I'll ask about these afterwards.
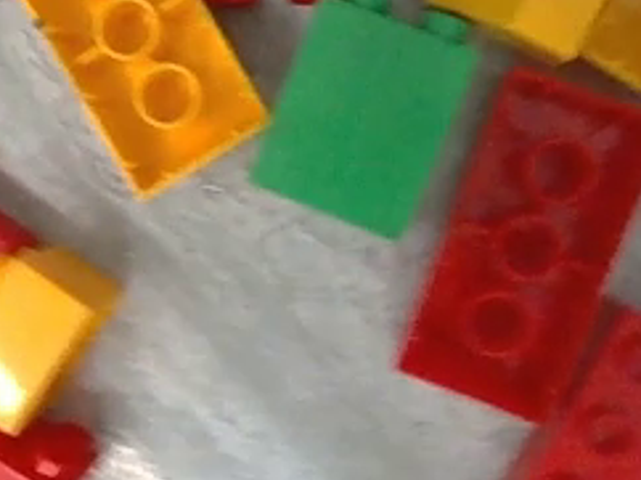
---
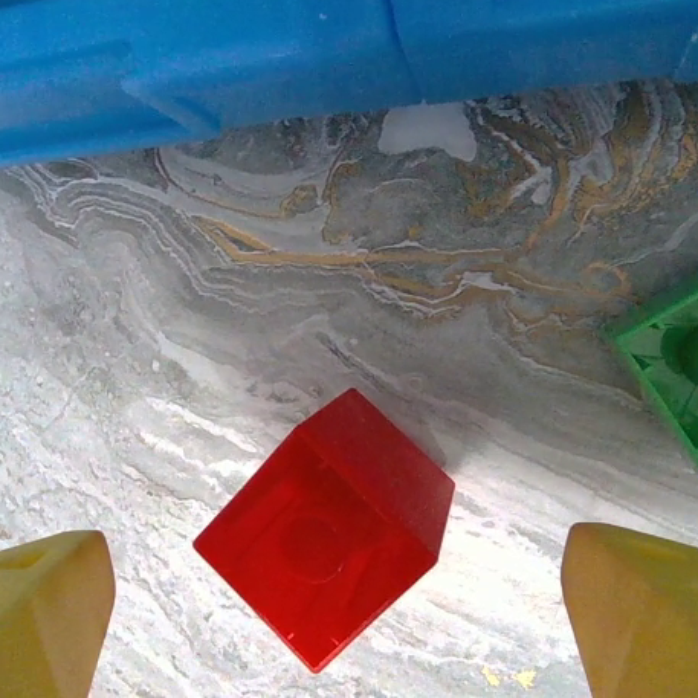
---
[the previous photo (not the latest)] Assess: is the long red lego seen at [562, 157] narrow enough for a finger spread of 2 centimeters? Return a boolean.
False
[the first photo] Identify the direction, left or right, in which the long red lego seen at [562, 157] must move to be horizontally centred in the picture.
Left
